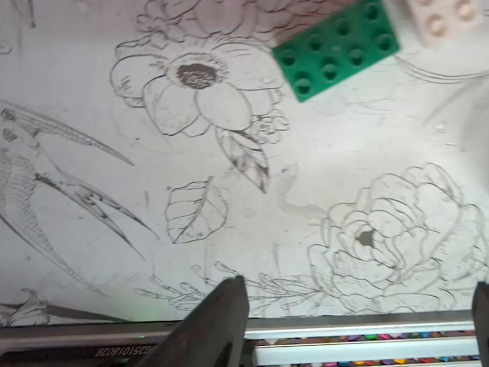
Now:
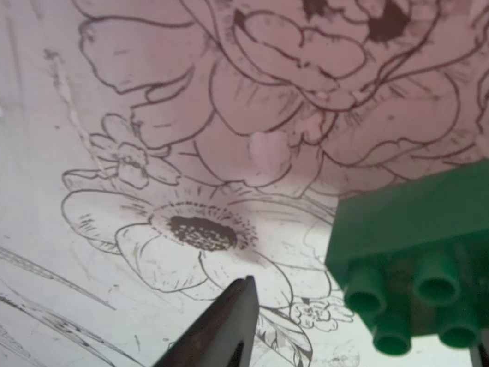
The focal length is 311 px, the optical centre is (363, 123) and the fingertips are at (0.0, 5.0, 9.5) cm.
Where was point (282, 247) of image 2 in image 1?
[243, 76]
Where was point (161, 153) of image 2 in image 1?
[176, 21]
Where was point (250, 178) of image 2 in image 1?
[223, 29]
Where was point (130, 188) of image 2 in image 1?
[156, 49]
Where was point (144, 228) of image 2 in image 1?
[161, 79]
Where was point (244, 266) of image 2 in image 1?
[222, 96]
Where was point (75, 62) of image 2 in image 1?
out of view
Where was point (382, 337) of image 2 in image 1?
[298, 86]
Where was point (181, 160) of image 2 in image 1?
[186, 24]
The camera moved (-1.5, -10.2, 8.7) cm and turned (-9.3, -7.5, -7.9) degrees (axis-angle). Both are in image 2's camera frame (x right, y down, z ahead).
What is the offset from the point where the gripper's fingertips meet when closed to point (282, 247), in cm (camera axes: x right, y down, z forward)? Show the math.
Match in image 1: (243, 76)
Lens distortion: small
Without the rotation = (243, 76) rotated by (9.3, 7.5, 7.9) degrees = (295, 12)
Disparity in y = 12 - 247 = -235 px
Pixels from centre = 12 - 123 = -111 px
Depth = (focal length * move down - pixels from centre * move ahead) / disparity = (311 * (-10.2) - (-111) * 8.7) / (-235) = (-3172.2 - (-965.7)) / (-235) = -2206.5 / (-235) = 9.4 cm
Right of the camera: about -2.4 cm
Down from the camera: about 3.5 cm
From the fingertips = (right, down, depth) - fingertips = (-2.4, 3.5, 9.4) - (0.0, 5.0, 9.5) = (-2.4, -1.5, -0.1) cm
Is that point where the fingertips would close? maybe
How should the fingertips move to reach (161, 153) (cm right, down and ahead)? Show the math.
Match in image 1: (176, 21)
Lens distortion: small
Without the rotation = (176, 21) rotated by (9.3, 7.5, 7.9) degrees = (235, -52)
Disparity in y = -52 - 153 = -205 px
Pixels from centre = -52 - 123 = -175 px
Depth = (focal length * move down - pixels from centre * move ahead) / disparity = (311 * (-10.2) - (-175) * 8.7) / (-205) = (-3172.2 - (-1522.5)) / (-205) = -1649.7 / (-205) = 8.0 cm
Right of the camera = (x - centre x) * depth / focal length = (161 - 363) * 8.0 / 311 = -5.2 cm
Down from the camera = (y - centre y) * depth / focal length = (153 - 123) * 8.0 / 311 = 0.8 cm
From the fingertips = (right, down, depth) - fingertips = (-5.2, 0.8, 8.0) - (0.0, 5.0, 9.5) = (-5.2, -4.2, -1.5) cm
Is that point where the fingertips would close? no
